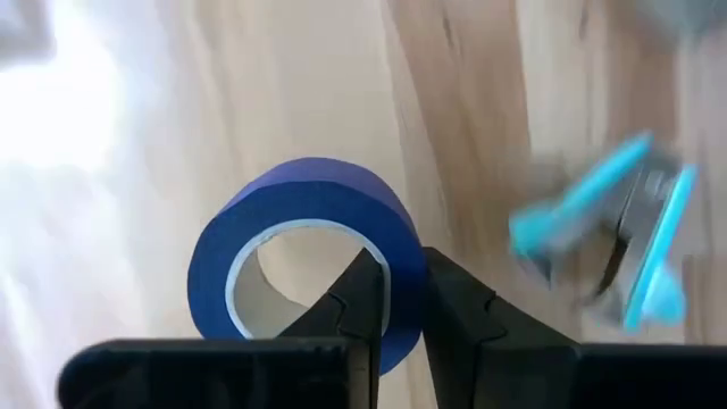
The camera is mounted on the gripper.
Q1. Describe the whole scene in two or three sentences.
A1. A black gripper is at a roll of blue tape above a light wood-grain surface. To the right is a blurry turquoise and metallic object with two arms. Bright light reflects off the surface at the upper left.

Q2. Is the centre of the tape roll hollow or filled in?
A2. Hollow

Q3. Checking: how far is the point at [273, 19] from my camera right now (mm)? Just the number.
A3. 137

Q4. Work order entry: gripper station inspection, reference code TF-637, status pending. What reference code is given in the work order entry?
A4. The reference code is TF-637.

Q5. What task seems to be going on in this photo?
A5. The gripper seems to be picking up or placing a roll of tape.

